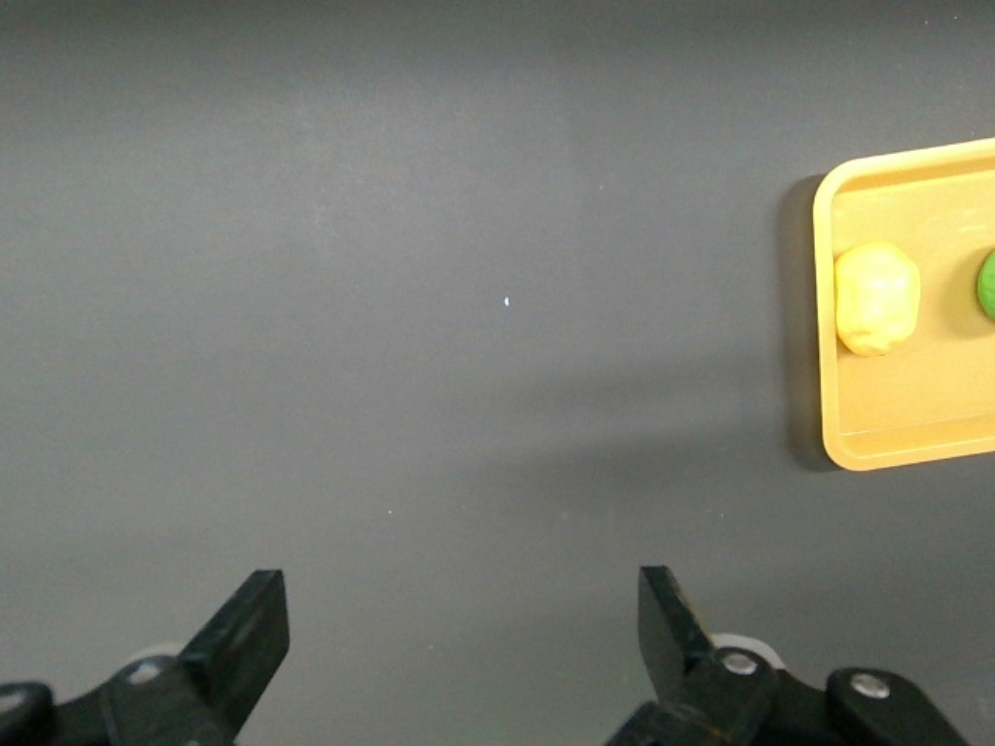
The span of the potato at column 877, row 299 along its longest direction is 4in.
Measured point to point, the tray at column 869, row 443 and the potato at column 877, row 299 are 5in apart.
